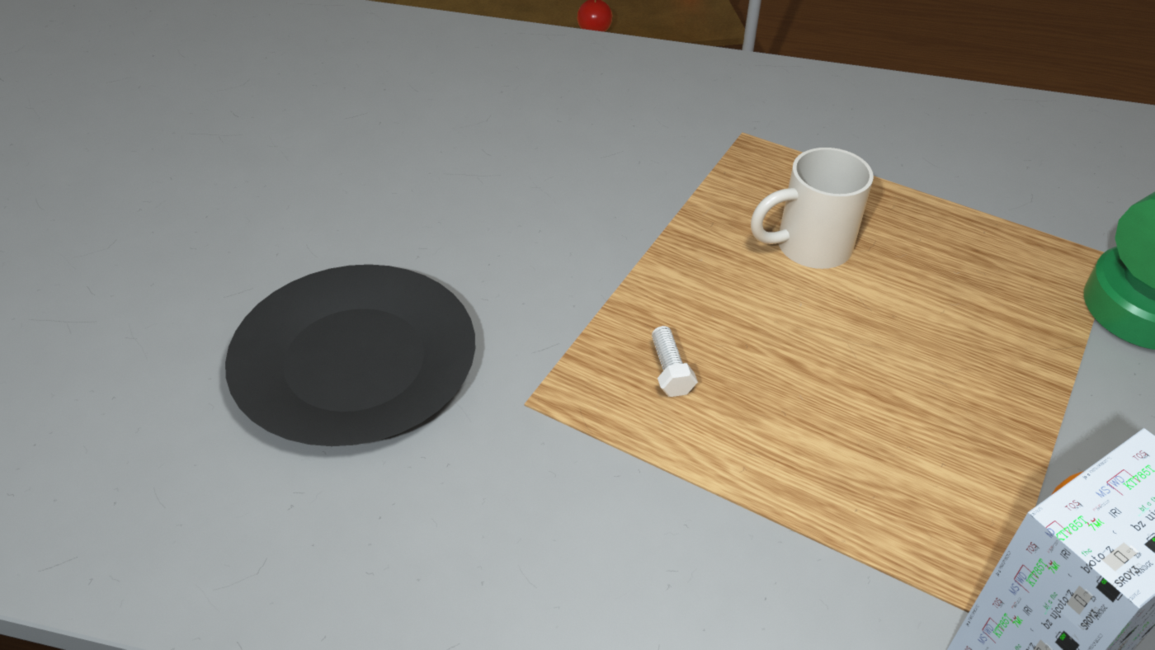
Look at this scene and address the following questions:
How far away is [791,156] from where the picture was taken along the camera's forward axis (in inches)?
38.74

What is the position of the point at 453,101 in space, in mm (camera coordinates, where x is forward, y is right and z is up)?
(1044, -127, 229)

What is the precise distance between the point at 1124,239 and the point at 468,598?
1.844ft

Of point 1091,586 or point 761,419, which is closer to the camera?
point 1091,586

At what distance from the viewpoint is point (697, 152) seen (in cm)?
99.0

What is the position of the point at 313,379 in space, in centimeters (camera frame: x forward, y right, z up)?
(77.5, -20.1, -4.2)

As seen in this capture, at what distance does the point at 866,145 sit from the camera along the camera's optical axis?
100.2 cm

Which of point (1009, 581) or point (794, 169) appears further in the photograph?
point (794, 169)

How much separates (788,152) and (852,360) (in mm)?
271

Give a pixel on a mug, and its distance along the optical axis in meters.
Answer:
[817, 214], 0.834 meters

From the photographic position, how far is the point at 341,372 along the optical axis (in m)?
0.781

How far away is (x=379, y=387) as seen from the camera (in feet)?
2.530

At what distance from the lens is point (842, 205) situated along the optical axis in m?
0.824

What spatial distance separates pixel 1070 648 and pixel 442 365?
0.458 metres

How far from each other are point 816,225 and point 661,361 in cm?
18.4

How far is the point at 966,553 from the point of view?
0.680m

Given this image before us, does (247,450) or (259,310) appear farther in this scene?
(259,310)

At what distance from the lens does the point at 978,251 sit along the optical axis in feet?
2.925
